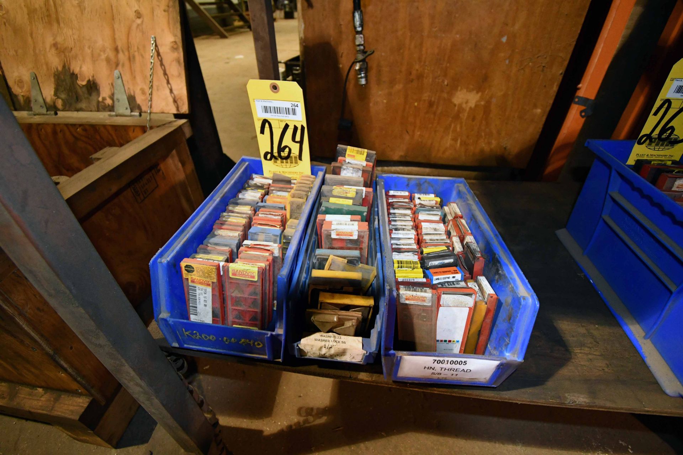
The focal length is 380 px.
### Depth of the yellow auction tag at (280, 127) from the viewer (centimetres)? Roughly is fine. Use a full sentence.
As far as I can tell, the yellow auction tag at (280, 127) is 63 centimeters from the camera.

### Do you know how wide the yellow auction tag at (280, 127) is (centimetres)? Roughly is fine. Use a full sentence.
To grasp the yellow auction tag at (280, 127), the gripper must open about 8 centimeters.

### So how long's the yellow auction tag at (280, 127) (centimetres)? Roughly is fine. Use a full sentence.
The longest visible dimension of the yellow auction tag at (280, 127) is 17 centimeters.

